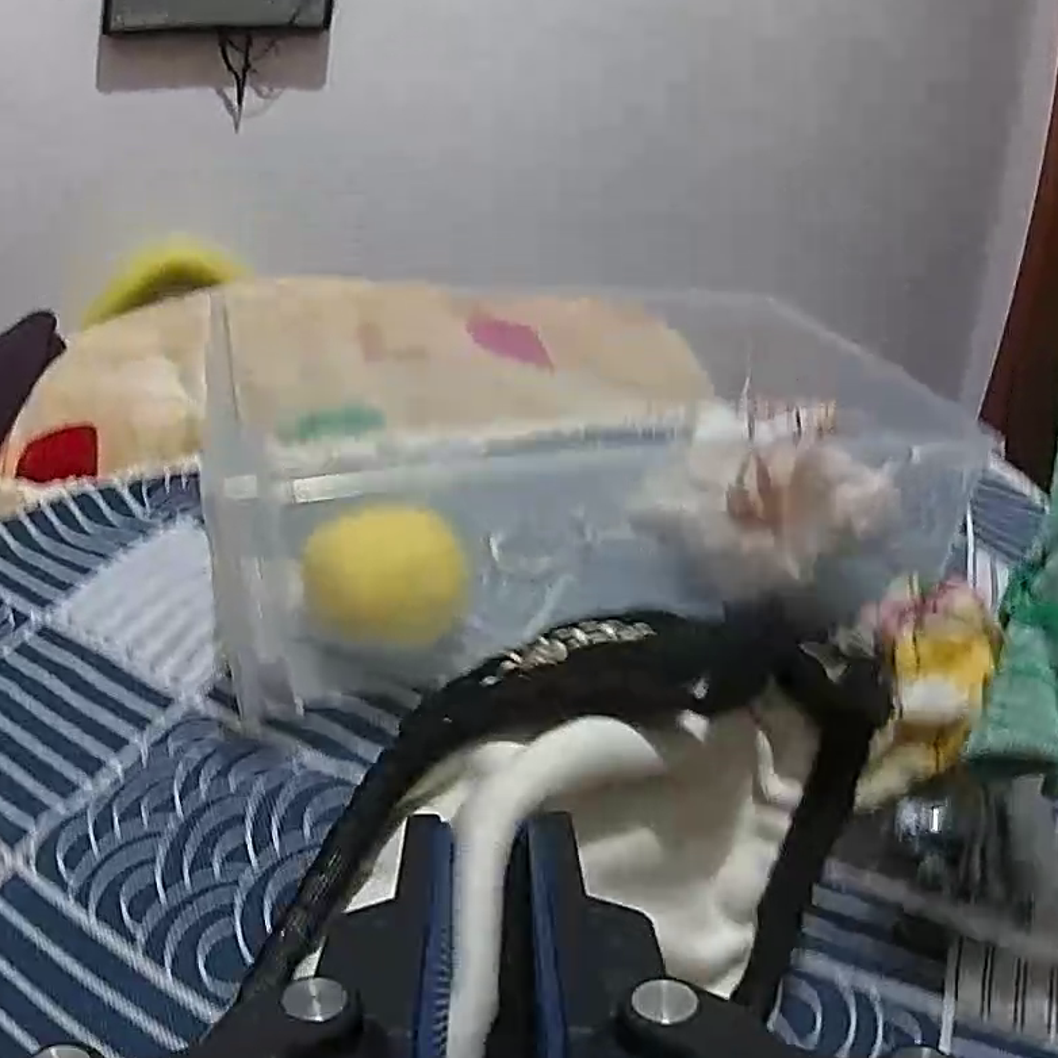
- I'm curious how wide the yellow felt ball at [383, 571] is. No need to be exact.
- About 4 cm, judging by the image.
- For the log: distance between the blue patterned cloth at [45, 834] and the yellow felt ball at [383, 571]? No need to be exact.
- 11 cm
